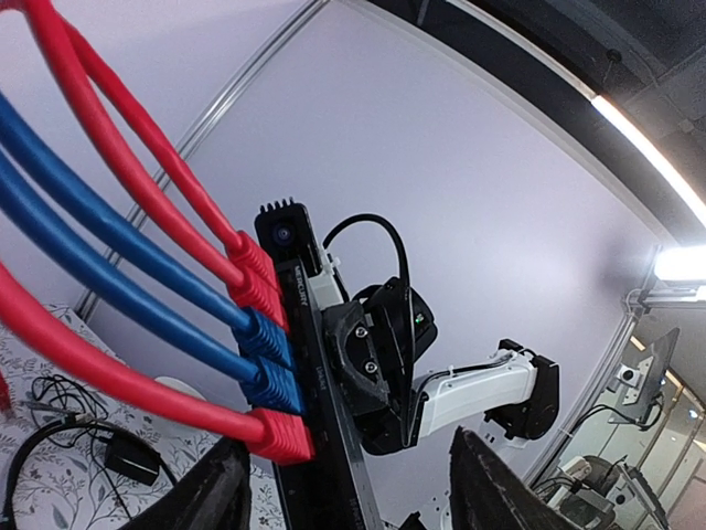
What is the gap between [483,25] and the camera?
2.072 meters

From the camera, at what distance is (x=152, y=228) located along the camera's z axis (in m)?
0.717

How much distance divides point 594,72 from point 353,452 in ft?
8.895

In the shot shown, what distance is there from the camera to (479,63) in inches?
86.56

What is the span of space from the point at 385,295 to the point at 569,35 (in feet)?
8.100

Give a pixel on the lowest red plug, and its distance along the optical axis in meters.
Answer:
(278, 435), 0.081 meters

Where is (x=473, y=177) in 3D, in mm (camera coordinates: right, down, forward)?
(263, -174, 753)

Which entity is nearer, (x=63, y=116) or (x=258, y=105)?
(x=63, y=116)

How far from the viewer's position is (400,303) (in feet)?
1.006

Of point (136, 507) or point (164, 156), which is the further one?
point (136, 507)

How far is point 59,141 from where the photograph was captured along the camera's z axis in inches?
16.35

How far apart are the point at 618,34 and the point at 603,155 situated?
2.889ft

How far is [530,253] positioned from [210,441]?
2.424 feet

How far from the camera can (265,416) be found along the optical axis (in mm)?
81

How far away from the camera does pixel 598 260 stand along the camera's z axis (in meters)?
0.739

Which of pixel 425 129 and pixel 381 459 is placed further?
pixel 425 129

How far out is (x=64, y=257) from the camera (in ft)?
0.144

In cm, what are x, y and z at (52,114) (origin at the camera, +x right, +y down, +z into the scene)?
(-40.5, -19.8, 37.5)
